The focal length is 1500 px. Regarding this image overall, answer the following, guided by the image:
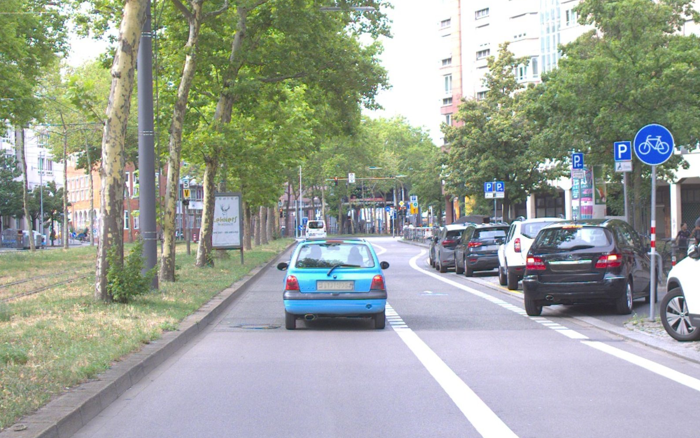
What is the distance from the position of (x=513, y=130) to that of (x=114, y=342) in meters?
52.7

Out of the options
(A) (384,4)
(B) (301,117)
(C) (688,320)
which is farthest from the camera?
(B) (301,117)

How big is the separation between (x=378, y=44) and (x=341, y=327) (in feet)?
113

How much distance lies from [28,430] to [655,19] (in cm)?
3492

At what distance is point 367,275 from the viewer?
72.7 ft

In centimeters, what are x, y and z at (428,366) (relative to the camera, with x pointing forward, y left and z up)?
(1650, -86, -161)

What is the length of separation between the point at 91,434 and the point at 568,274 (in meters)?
14.9

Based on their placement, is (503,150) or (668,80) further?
(503,150)

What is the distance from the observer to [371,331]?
22.2 meters

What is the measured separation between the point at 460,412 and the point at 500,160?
56679mm

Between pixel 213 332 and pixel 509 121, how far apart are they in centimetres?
4724

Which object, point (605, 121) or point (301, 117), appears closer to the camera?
point (605, 121)

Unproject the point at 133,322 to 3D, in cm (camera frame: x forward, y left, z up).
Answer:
(2086, 302, -143)

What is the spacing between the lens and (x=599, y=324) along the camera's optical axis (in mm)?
23509

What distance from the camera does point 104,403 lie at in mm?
11964

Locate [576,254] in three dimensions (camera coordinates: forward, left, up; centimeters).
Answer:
(2470, -372, -59)

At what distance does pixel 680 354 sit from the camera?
1808 centimetres

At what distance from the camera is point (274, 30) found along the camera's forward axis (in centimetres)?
5318

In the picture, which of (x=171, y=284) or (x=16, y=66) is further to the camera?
(x=16, y=66)

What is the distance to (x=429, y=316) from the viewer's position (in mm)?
25445

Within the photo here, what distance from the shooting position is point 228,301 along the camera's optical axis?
28573 millimetres

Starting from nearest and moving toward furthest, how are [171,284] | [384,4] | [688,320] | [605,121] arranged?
[688,320] → [171,284] → [605,121] → [384,4]

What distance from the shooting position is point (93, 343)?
17.5m
